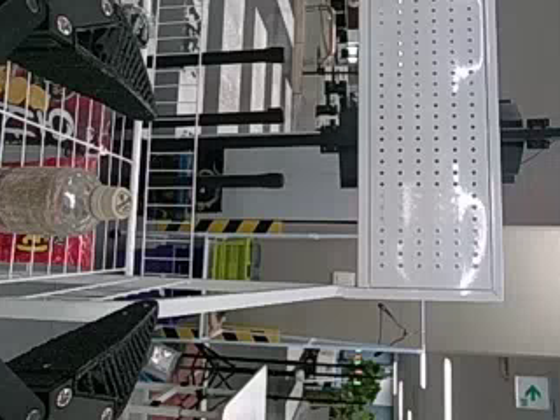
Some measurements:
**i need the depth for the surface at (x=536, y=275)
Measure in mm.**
The camera is 1923 millimetres from the surface at (x=536, y=275).

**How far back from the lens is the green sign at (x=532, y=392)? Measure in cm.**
Looks like 263.9 centimetres.

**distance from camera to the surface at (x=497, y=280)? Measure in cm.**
Depth: 47.8 centimetres.

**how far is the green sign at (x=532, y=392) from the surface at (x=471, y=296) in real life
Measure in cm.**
The distance is about 295.0 centimetres.

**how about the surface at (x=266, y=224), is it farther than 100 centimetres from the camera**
Yes.

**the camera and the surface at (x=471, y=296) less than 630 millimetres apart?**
Yes.

